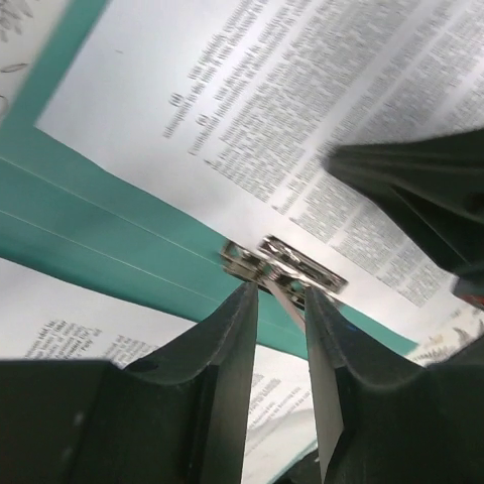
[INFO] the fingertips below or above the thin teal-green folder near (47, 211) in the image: below
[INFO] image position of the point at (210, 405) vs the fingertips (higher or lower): lower
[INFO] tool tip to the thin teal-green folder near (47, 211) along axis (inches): 1.4
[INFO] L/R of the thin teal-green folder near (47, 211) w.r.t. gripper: left
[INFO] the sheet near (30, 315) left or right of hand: left
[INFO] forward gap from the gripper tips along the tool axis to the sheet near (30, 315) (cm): 1.3
